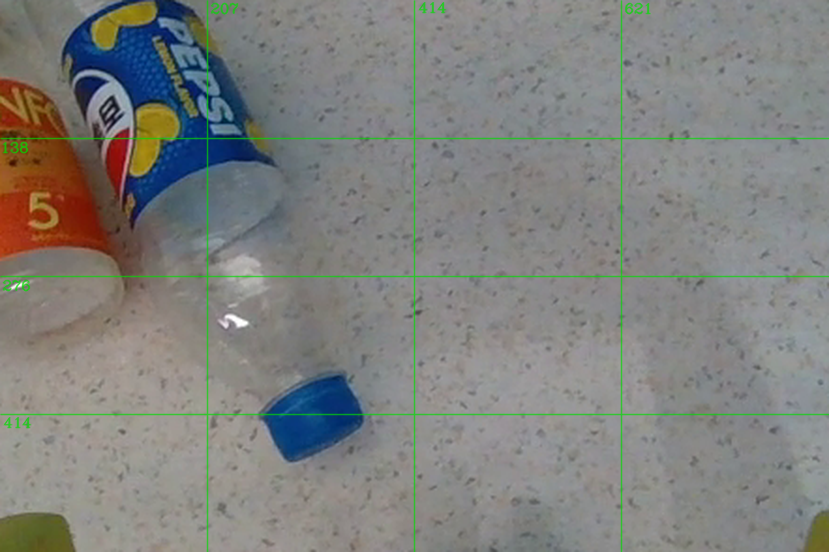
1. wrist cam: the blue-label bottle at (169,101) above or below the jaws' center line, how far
1.5 cm up
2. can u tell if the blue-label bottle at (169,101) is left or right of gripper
Left
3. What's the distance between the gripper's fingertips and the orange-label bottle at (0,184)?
Approximately 21.9 cm
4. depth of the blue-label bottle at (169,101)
Approximately 25.0 cm
